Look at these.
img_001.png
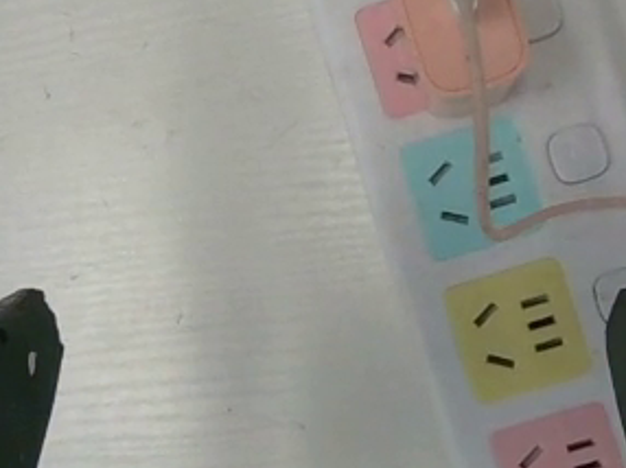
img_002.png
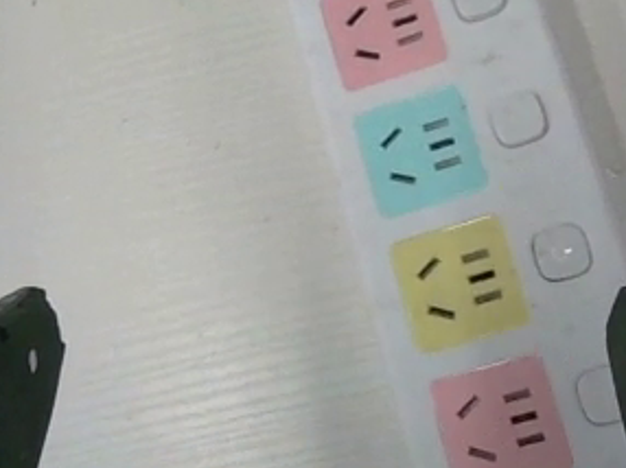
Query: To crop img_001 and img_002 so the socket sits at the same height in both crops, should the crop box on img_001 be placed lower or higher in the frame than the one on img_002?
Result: lower
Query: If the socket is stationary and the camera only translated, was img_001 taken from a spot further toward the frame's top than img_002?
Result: yes
